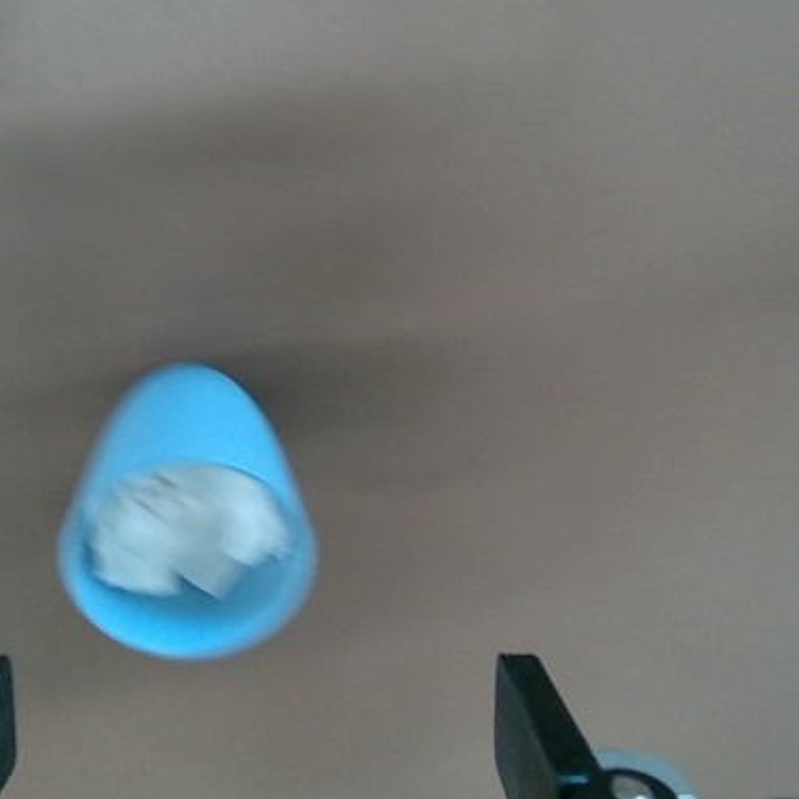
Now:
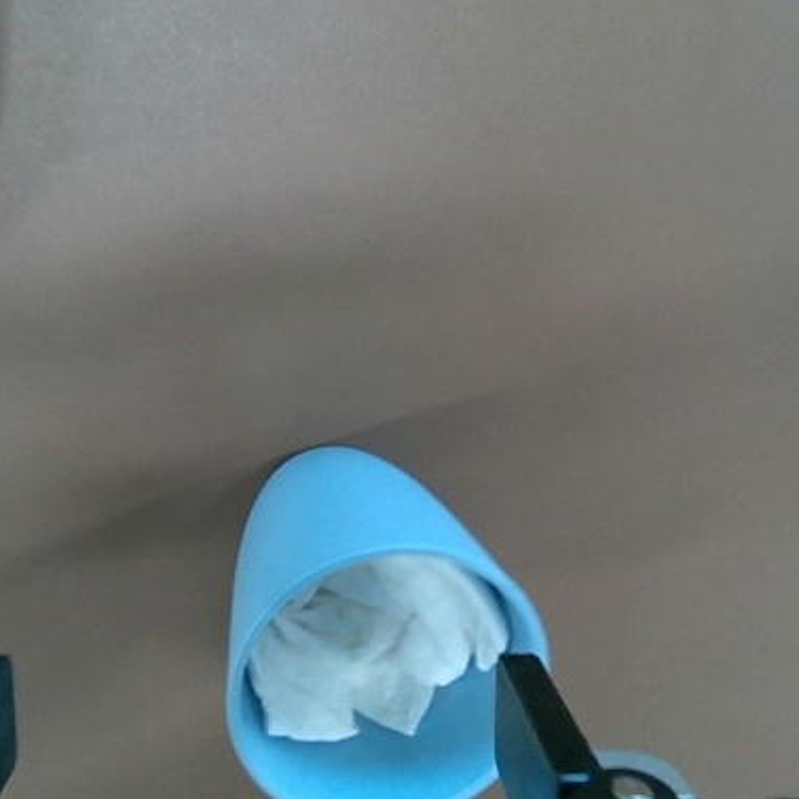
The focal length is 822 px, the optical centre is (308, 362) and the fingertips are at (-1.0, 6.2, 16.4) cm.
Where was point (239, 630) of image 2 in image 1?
[82, 504]
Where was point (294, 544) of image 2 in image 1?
[138, 445]
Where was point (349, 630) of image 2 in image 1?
[180, 514]
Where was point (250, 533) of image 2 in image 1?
[106, 431]
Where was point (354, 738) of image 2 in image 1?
[175, 596]
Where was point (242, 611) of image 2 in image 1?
[86, 490]
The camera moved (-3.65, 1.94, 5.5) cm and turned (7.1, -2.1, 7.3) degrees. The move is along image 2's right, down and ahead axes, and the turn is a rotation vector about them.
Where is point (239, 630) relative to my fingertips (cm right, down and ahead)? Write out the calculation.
In image 1: (82, 504)
Lens distortion: small
Corrected for the turn = (82, 504) rotated by (-7.1, 2.1, -7.3) degrees = (134, 636)
Disparity in x = 134 - 239 = -105 px
Pixels from centre = 134 - 308 = -174 px
Depth = (focal length * move right - pixels from centre * move ahead) / disparity = (822 * (-3.65) - (-174) * 5.5) / (-105) = (-3000.3 - (-957)) / (-105) = -2043.3 / (-105) = 19.5 cm
Right of the camera = (x - centre x) * depth / focal length = (239 - 308) * 19.5 / 822 = -1.6 cm
Down from the camera = (y - centre y) * depth / focal length = (630 - 362) * 19.5 / 822 = 6.4 cm
From the fingertips = (right, down, depth) - fingertips = (-1.6, 6.4, 19.5) - (-1.0, 6.2, 16.4) = (-0.6, 0.2, 3.1) cm
If I closed now, would that point be between the fingertips? no
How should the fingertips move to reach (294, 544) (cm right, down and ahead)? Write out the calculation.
In image 1: (138, 445)
Lens distortion: small
Corrected for the turn = (138, 445) rotated by (-7.1, 2.1, -7.3) degrees = (184, 568)
Disparity in x = 184 - 294 = -110 px
Pixels from centre = 184 - 308 = -124 px
Depth = (focal length * move right - pixels from centre * move ahead) / disparity = (822 * (-3.65) - (-124) * 5.5) / (-110) = (-3000.3 - (-682)) / (-110) = -2318.3 / (-110) = 21.1 cm
Right of the camera = (x - centre x) * depth / focal length = (294 - 308) * 21.1 / 822 = -0.4 cm
Down from the camera = (y - centre y) * depth / focal length = (544 - 362) * 21.1 / 822 = 4.7 cm
From the fingertips = (right, down, depth) - fingertips = (-0.4, 4.7, 21.1) - (-1.0, 6.2, 16.4) = (0.6, -1.5, 4.7) cm
If I closed now, would that point be between the fingertips? no
